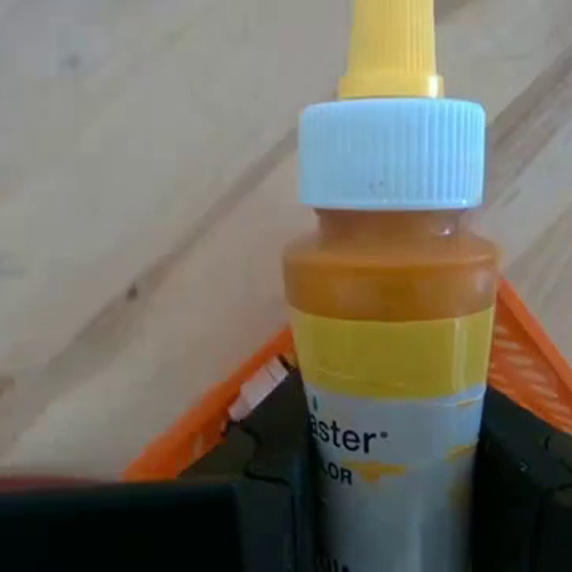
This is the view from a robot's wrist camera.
Query: Which of the orange bottle @ <390, 275> or the white cap @ <390, 151> sits with a smaller gap to the image's lower border?
Result: The orange bottle.
Query: If this photo were rotated 360 degrees, which side would the white cap @ <390, 151> be on, right or left?
Result: Right.
Query: If the camera pans right, does the orange crate @ <531, 375> leave the frame later or earlier than whatever is at the centre right now?
Result: Later.
